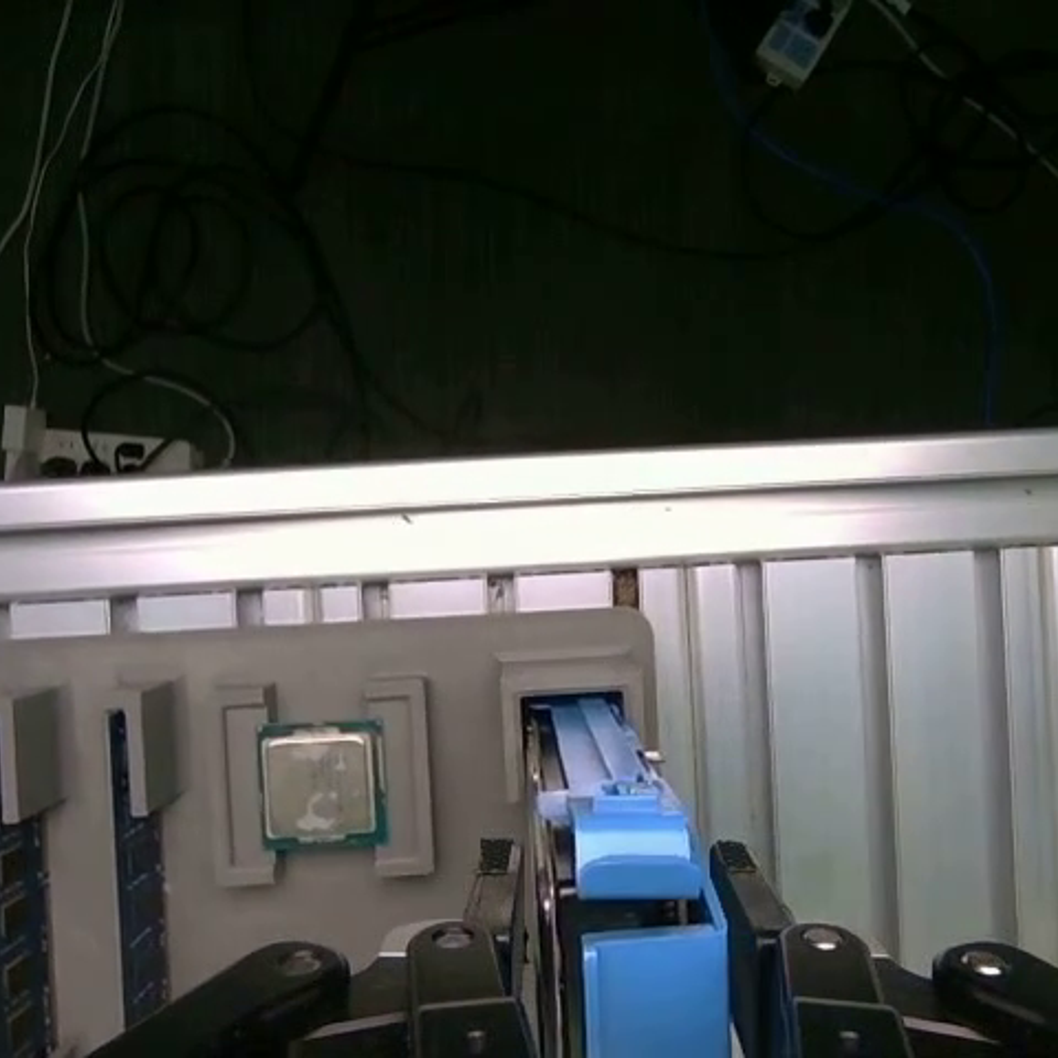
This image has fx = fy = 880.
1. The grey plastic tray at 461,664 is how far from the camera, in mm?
270 mm
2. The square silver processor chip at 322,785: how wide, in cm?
3.6 cm
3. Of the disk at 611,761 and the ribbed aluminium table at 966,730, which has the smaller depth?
The disk
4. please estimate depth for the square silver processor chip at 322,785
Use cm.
25.6 cm
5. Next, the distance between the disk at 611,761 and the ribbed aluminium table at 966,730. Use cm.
16.4 cm
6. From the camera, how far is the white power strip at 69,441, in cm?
107.5 cm
